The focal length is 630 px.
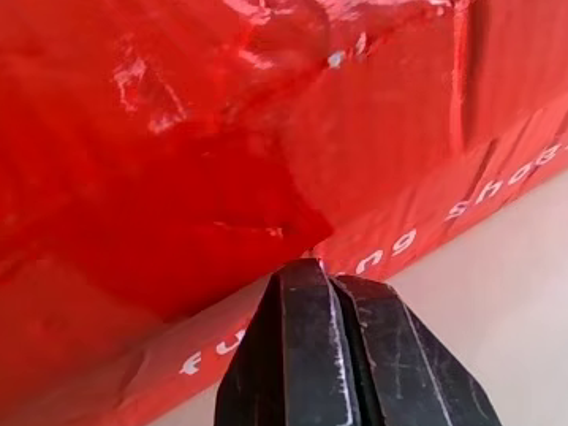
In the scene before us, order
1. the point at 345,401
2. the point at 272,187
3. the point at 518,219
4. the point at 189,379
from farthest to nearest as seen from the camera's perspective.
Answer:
the point at 518,219 → the point at 189,379 → the point at 272,187 → the point at 345,401

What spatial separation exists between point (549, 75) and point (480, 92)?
1.8 centimetres

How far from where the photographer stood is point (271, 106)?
0.077 metres

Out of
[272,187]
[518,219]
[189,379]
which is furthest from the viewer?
[518,219]

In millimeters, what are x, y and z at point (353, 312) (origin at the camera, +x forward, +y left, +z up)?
(80, -9, -13)

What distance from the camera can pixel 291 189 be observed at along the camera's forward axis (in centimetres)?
8.8

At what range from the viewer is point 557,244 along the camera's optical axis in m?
0.156

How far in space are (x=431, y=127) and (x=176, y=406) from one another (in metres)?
0.077

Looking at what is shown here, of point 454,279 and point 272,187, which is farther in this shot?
point 454,279

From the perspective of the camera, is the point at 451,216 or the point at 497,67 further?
the point at 451,216

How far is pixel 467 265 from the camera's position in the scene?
0.153 m

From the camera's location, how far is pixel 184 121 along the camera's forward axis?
0.246ft

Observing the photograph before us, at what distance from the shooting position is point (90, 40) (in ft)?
0.266

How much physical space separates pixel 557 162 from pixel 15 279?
0.439 feet

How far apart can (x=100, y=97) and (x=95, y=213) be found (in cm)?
1.4

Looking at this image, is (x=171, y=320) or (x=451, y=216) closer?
(x=171, y=320)

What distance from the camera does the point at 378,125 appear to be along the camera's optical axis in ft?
0.297

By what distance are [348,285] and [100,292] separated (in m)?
0.033

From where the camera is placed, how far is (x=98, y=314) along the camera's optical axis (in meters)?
0.082

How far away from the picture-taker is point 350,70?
0.081 metres

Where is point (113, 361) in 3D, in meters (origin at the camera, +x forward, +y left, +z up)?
(0.092, 0.026, -0.022)

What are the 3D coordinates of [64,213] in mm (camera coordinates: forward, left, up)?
(70, 25, 0)
